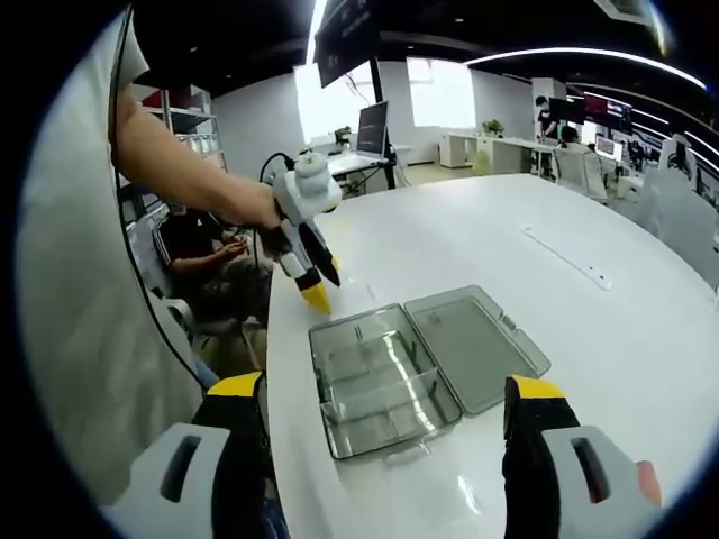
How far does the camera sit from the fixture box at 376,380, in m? I'd estimate 0.255 m.
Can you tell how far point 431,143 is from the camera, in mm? I'd say 3997 mm.
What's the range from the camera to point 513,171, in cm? 326.1 cm or so.
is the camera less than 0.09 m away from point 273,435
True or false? false
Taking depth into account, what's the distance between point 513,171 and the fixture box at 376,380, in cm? That's roughly 420.7 cm.
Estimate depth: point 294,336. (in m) It's about 0.325 m away.
